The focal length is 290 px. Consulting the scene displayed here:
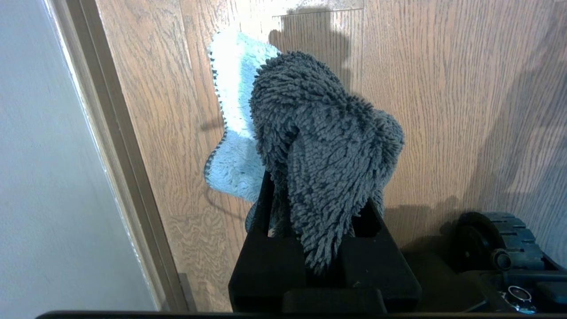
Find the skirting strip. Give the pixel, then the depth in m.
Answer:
[119,150], 0.479 m

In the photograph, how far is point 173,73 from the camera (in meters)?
0.47

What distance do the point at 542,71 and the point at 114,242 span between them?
749 mm

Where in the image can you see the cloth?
(327, 146)

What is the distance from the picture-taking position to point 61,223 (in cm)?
38.7

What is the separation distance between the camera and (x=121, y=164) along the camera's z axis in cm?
48.1

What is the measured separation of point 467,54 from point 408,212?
297 millimetres

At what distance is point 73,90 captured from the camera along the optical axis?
1.350 feet

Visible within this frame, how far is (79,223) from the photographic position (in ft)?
1.37

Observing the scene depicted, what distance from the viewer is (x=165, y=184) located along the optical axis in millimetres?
563

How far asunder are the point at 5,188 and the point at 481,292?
0.58 meters

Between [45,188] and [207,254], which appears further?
[207,254]

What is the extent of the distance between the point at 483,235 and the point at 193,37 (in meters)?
0.57

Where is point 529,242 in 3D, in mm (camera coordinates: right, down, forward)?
(375, 121, 441)

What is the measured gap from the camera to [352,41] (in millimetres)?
442

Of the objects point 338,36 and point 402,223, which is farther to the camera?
point 402,223

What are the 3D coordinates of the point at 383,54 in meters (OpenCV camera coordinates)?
(0.153, -0.169, 0.448)

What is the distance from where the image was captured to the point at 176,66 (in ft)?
1.53
